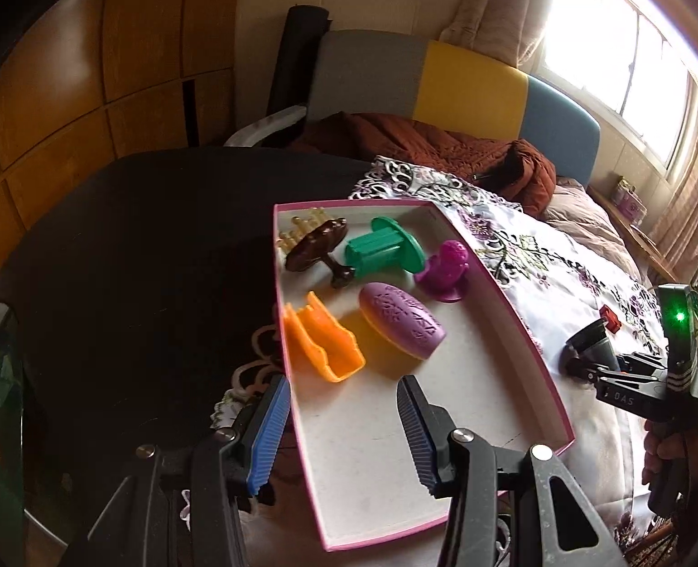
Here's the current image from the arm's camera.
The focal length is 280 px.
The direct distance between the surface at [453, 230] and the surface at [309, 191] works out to 0.200 meters.
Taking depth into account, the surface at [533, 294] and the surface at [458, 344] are 0.150 meters apart.
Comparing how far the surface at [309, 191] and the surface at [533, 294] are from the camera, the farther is the surface at [309, 191].
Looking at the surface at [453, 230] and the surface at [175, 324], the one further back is the surface at [453, 230].
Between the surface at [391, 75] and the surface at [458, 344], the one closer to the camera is the surface at [458, 344].
